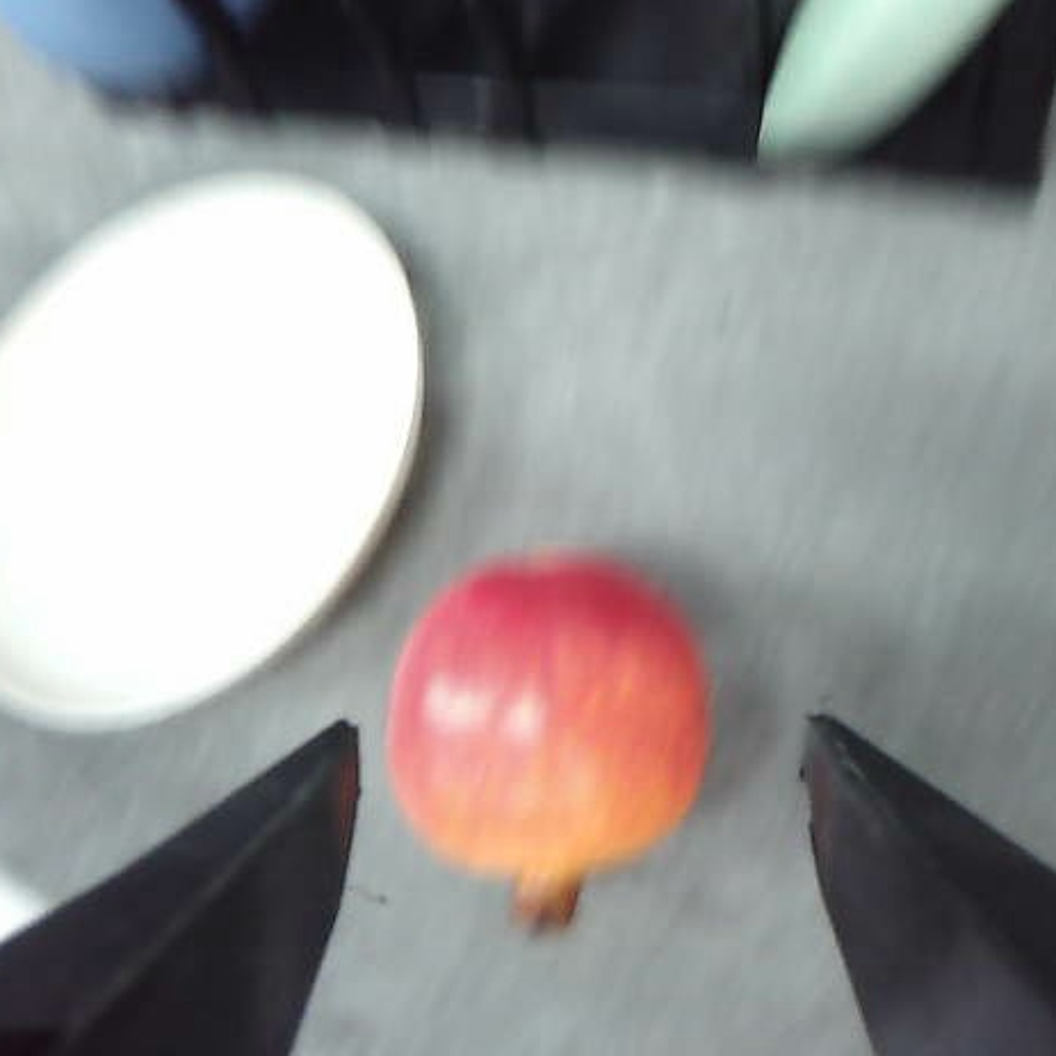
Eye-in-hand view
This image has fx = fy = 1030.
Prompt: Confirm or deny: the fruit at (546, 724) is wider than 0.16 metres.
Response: No

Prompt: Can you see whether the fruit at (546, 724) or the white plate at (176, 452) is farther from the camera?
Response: It's the white plate.

